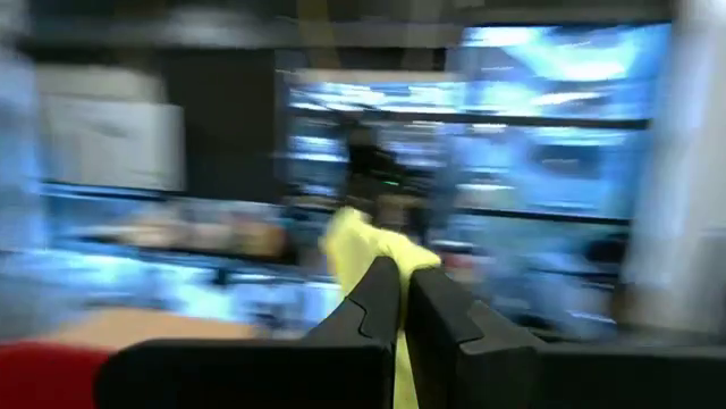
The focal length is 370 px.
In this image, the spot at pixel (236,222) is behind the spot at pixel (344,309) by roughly 194 centimetres.
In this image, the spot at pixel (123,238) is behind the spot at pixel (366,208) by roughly 163 centimetres.
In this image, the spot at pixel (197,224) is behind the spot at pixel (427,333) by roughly 197 centimetres.
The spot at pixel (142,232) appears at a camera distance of 208 centimetres.
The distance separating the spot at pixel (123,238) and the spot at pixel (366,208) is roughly 215 centimetres.
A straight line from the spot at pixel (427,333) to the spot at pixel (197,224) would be 219 centimetres long.
